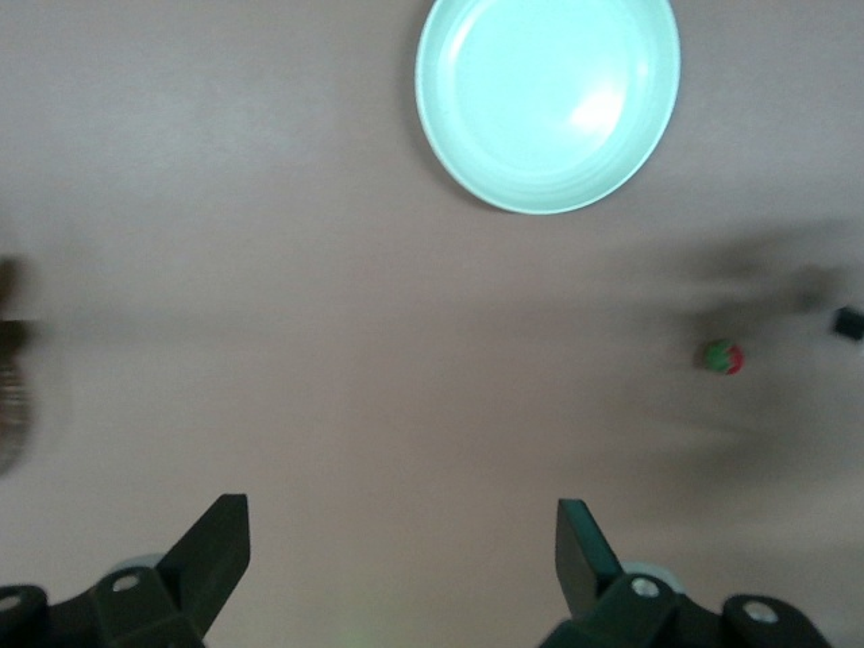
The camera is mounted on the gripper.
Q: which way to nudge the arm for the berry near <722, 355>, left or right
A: Right.
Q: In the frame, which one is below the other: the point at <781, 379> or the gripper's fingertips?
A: The gripper's fingertips.
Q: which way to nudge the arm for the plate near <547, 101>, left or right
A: Right.
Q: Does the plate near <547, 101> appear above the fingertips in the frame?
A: Yes.
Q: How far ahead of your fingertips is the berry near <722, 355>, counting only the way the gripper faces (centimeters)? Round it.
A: 32 centimeters.
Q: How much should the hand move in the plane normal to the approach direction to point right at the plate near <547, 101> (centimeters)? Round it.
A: Right by 10 centimeters, up by 22 centimeters.
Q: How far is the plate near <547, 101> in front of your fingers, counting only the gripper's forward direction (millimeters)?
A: 272 millimeters.
